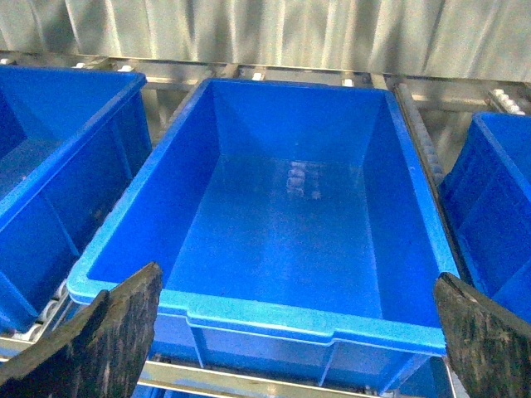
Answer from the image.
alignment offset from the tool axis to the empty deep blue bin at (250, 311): Left: 2.1 cm; down: 13.9 cm
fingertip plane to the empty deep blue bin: 11.0 cm
